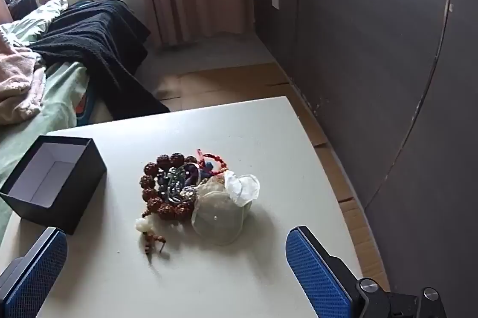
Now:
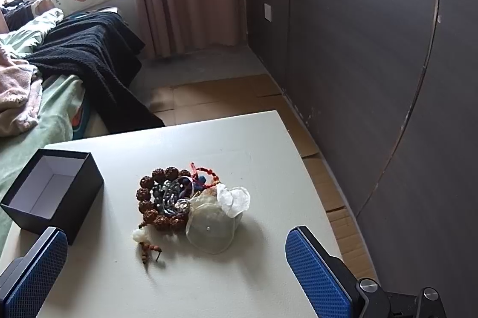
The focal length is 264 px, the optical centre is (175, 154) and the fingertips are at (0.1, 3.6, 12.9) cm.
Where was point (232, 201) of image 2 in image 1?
[240, 190]
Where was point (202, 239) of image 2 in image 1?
[209, 229]
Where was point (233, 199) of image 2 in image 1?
[242, 187]
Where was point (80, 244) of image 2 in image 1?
[81, 234]
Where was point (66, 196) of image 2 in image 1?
[67, 184]
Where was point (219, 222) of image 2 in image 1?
[227, 211]
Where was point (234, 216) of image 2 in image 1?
[243, 205]
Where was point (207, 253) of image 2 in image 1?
[214, 244]
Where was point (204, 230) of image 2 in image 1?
[211, 219]
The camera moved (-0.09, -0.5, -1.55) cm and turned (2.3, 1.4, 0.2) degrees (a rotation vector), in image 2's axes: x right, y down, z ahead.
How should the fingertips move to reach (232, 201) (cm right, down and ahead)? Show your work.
Same point in image 1: (240, 190)
Lens distortion: small
Corrected for the turn = (240, 190) rotated by (-2.3, -1.4, -0.2) degrees = (234, 200)
Disparity in x = 234 − 232 = 2 px, too small to triangulate
Estimated depth ≈ 25.9 cm
Right of the camera ≈ 5.8 cm
Down from the camera ≈ 4.8 cm
Offset = (right, down, depth) − fingertips = (5.8, 4.8, 25.9) − (0.1, 3.6, 12.9) = (5.7, 1.2, 13.0) cm
If I closed now, would that point be between the fingertips? no
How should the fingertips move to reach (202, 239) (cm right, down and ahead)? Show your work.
Same point in image 1: (209, 229)
Lens distortion: small
Corrected for the turn = (209, 229) rotated by (-2.3, -1.4, -0.2) degrees = (203, 240)
Disparity in x = 203 − 202 = 1 px, too small to triangulate
Estimated depth ≈ 27.5 cm
Right of the camera ≈ 3.0 cm
Down from the camera ≈ 9.3 cm
Offset = (right, down, depth) − fingertips = (3.0, 9.3, 27.5) − (0.1, 3.6, 12.9) = (2.9, 5.7, 14.6) cm
If I closed now, would that point be between the fingertips? no
